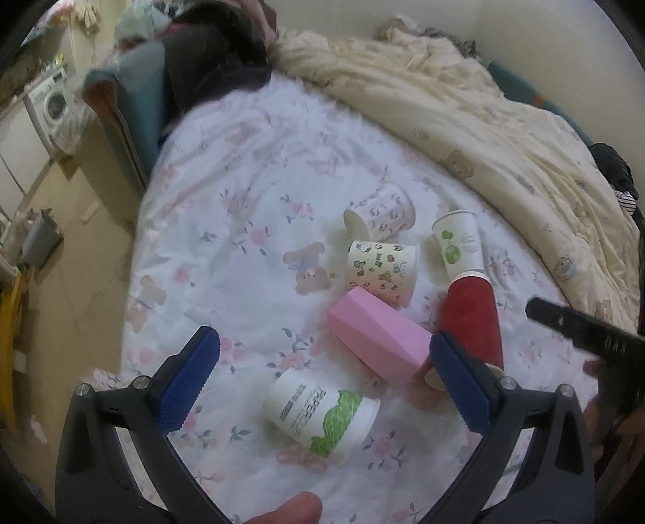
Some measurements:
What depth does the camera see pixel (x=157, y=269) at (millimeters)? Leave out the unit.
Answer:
240
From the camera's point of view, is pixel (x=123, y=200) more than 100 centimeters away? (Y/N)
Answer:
N.
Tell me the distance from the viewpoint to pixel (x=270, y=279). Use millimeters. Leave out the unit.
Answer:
272
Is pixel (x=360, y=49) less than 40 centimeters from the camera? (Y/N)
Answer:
N.
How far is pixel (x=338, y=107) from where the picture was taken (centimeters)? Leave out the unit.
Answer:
50.8
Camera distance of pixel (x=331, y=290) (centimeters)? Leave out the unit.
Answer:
27.9
